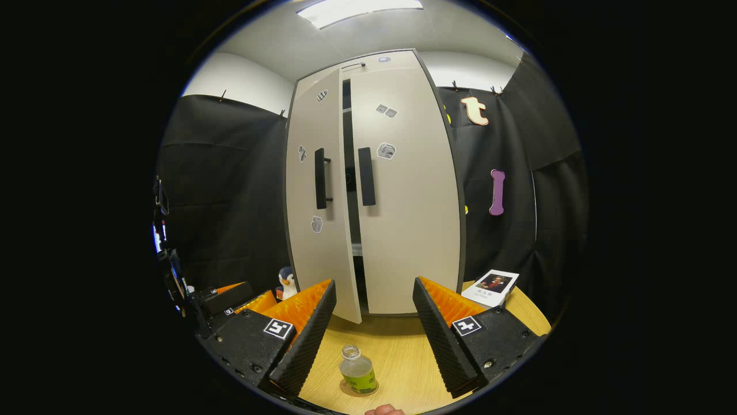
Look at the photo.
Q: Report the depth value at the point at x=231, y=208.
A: roughly 633 millimeters
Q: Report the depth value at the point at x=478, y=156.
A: roughly 746 millimeters
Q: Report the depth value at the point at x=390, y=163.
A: roughly 354 millimeters
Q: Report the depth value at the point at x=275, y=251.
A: roughly 789 millimeters
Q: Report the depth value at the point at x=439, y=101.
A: roughly 327 millimeters
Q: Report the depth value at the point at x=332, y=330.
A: roughly 454 millimeters
